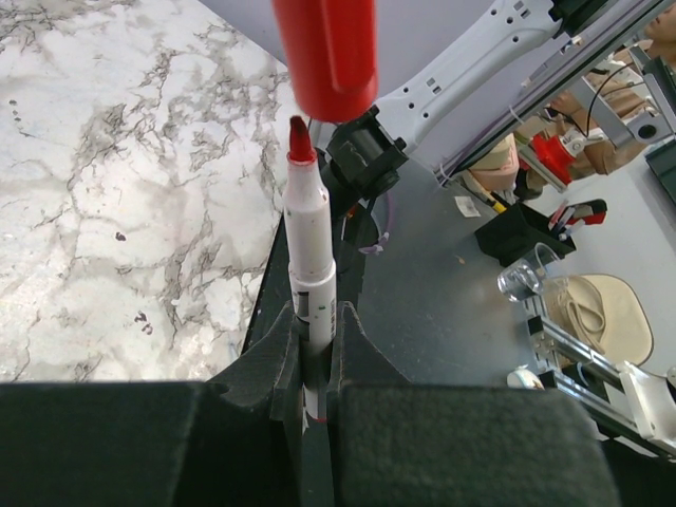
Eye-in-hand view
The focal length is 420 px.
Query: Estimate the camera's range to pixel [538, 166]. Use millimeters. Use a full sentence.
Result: The estimated depth of pixel [538, 166] from the camera is 1364 millimeters.
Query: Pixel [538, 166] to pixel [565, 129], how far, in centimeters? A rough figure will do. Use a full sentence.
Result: The real-world distance between pixel [538, 166] and pixel [565, 129] is approximately 15 centimeters.
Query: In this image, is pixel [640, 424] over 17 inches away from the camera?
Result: Yep
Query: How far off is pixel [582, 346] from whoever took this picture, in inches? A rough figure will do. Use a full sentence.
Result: The camera is separated from pixel [582, 346] by 32 inches.
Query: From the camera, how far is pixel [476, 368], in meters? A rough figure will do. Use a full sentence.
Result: The range from the camera to pixel [476, 368] is 0.60 meters.
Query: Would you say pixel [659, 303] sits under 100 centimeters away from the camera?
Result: Nope
